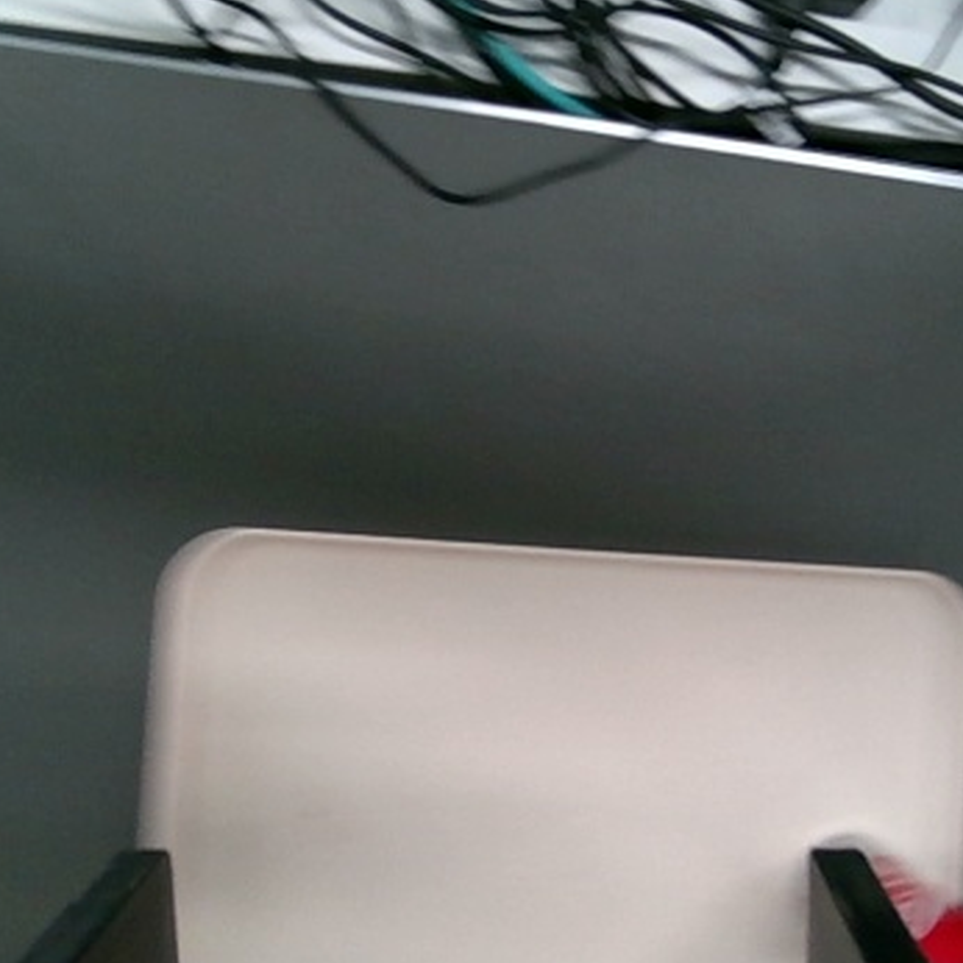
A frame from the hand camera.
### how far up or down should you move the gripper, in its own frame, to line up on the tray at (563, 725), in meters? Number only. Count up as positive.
-0.089

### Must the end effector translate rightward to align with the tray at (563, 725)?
Yes.

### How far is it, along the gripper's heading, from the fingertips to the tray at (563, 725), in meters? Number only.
0.318

